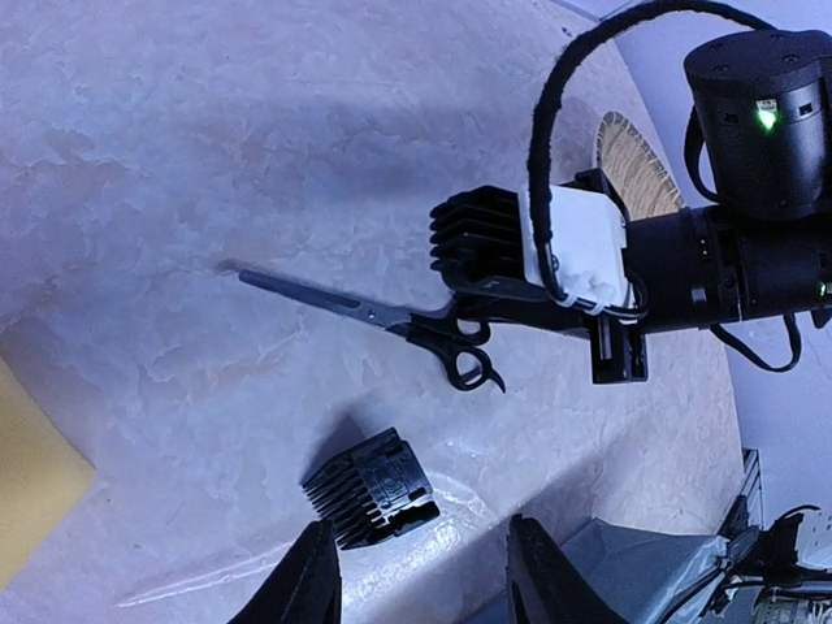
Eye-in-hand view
### With only the camera's flash as light, would the yellow sponge seen at 44,475 receive more flash light than the scissors seen at 434,332? Answer in JSON.
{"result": "yes"}

### A horizontal line sweeps up the photo from the bottom edge. Which of the yellow sponge seen at 44,475 or the scissors seen at 434,332 does it touch first? Answer in JSON.
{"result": "the yellow sponge"}

### Suppose the scissors seen at 434,332 got nudged directly away from the yellow sponge seen at 44,475. Would it move to the right or left in the image? Answer in JSON.
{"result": "right"}

### To crop this photo so the yellow sponge seen at 44,475 is cut out but the scissors seen at 434,332 stays in, which side should be trimmed: right or left? Answer in JSON.
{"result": "left"}

